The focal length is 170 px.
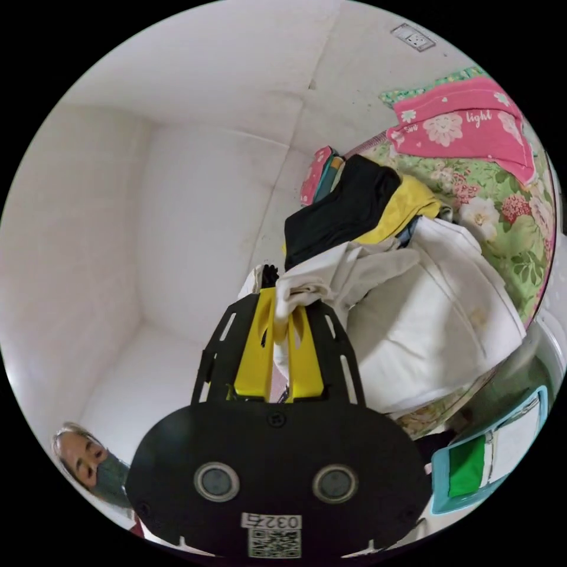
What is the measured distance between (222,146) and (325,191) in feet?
3.752

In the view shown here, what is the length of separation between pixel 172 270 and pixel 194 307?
22.31 inches

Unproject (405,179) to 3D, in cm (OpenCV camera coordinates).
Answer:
(18.4, -16.5, 17.7)

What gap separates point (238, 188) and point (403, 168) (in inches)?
57.59

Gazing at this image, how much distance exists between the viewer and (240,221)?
1.583m

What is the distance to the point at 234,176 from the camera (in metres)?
1.384

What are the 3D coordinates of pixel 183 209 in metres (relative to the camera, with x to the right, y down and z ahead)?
(-1.074, -0.843, 1.472)

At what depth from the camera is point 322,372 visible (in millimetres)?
64

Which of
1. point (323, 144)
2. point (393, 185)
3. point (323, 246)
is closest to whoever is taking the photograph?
point (393, 185)

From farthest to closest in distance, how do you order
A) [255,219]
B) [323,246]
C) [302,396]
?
1. [255,219]
2. [323,246]
3. [302,396]

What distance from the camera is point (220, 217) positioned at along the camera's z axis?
5.076ft

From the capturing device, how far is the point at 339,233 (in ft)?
0.951

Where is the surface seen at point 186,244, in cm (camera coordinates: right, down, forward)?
(-109.5, -50.1, 164.3)

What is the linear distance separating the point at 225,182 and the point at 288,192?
0.646m

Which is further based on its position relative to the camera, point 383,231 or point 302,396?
point 383,231

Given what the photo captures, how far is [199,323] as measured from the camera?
2145 millimetres

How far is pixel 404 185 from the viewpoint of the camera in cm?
17.9

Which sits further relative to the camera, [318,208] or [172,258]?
[172,258]

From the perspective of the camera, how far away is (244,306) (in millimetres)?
96

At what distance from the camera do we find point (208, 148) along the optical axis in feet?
3.971

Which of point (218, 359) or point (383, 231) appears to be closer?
point (218, 359)

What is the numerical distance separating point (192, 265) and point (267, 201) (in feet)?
3.640

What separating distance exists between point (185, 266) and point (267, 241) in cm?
102.6
